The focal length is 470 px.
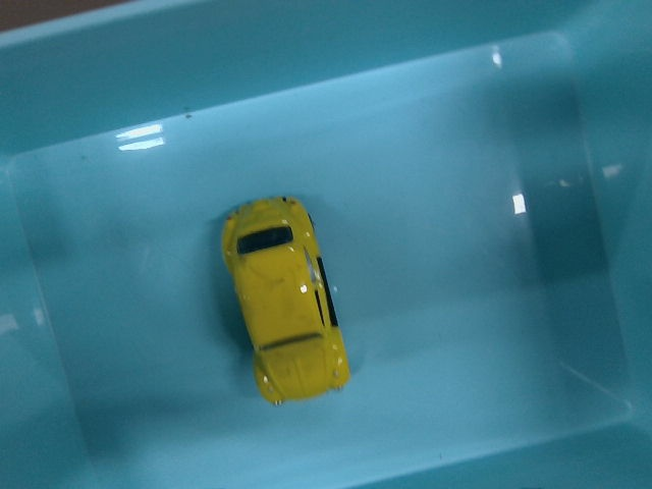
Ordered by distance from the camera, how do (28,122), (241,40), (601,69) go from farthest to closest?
(601,69), (28,122), (241,40)

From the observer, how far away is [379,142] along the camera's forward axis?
246 millimetres

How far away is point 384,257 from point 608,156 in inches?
4.95

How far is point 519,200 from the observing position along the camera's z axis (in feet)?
0.816

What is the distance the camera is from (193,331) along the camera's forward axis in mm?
252

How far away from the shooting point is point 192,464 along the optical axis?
0.256 m

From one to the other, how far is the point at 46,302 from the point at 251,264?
11.9 cm

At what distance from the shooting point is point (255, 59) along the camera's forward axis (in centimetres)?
20.4

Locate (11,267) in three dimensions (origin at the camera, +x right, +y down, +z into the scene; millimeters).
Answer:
(-161, 13, 240)

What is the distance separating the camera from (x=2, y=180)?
0.244 meters

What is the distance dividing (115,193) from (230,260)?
75mm

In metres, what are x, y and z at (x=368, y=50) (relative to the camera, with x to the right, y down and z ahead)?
(0.019, -0.091, 0.222)

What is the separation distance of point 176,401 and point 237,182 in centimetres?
12.2

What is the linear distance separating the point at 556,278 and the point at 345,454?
0.486 ft

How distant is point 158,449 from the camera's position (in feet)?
0.837

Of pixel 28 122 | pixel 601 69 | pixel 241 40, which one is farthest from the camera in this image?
pixel 601 69

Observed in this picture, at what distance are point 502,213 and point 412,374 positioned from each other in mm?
99

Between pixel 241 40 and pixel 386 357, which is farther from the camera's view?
pixel 386 357

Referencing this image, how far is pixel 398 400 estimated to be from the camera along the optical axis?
0.255m

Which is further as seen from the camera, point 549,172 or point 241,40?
point 549,172

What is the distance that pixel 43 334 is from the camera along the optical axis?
24.8cm

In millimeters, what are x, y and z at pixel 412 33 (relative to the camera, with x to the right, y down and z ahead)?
(39, -96, 214)
